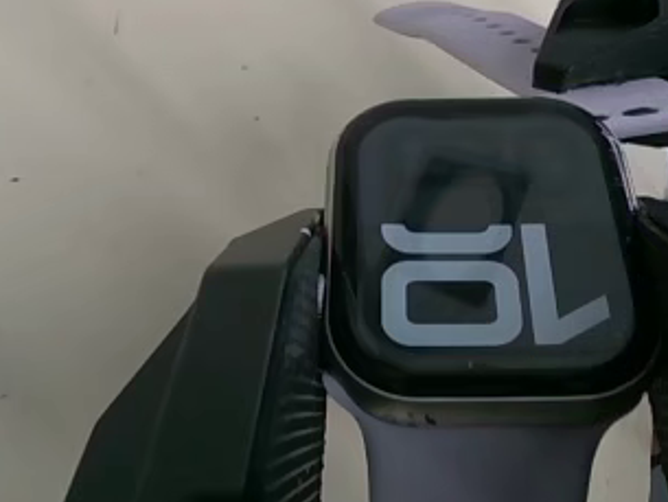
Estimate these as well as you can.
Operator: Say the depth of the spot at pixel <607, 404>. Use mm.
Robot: The spot at pixel <607, 404> appears at a camera distance of 84 mm.
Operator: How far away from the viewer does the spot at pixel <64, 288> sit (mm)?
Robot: The spot at pixel <64, 288> appears at a camera distance of 166 mm.
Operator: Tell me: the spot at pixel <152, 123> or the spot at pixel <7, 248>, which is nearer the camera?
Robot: Of the spot at pixel <152, 123> and the spot at pixel <7, 248>, the shallower in depth is the spot at pixel <7, 248>.
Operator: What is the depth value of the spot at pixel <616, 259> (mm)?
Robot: The range from the camera to the spot at pixel <616, 259> is 89 mm.
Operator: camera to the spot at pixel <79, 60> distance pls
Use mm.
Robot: The depth of the spot at pixel <79, 60> is 192 mm.
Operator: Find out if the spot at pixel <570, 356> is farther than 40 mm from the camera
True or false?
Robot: true
